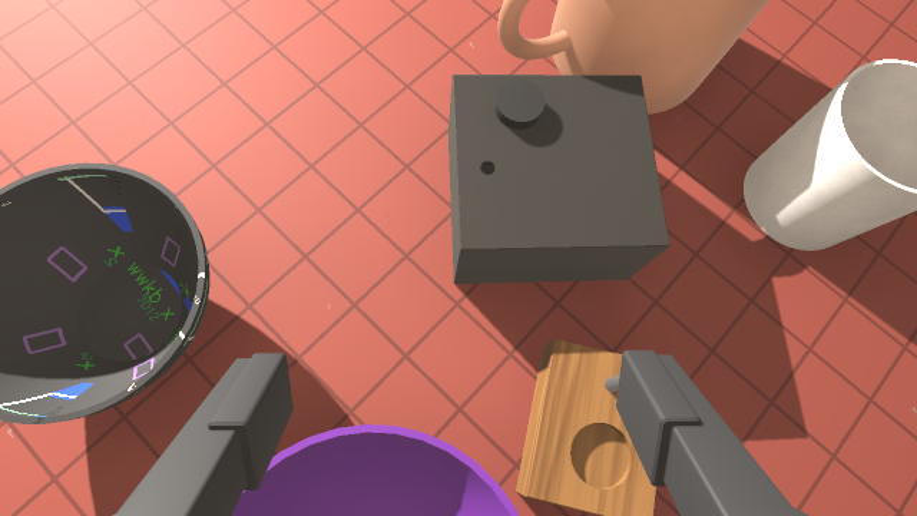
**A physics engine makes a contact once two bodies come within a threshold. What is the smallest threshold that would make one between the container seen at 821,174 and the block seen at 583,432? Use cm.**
10.1 cm.

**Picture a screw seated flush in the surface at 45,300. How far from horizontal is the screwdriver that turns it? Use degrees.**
38°.

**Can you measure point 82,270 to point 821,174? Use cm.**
33.3 cm.

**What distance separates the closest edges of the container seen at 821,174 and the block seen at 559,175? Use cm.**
6.9 cm.

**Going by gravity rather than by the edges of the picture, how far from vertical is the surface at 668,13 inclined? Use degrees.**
0°.

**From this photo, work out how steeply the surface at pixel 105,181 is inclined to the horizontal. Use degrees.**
76°.

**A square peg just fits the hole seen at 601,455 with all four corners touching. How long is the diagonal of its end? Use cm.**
2.6 cm.

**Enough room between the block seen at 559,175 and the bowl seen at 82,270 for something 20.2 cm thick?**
Nope.

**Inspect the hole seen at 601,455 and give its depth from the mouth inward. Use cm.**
0.5 cm.

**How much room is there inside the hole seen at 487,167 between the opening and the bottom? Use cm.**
0.4 cm.

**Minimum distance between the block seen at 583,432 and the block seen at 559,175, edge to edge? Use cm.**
3.2 cm.

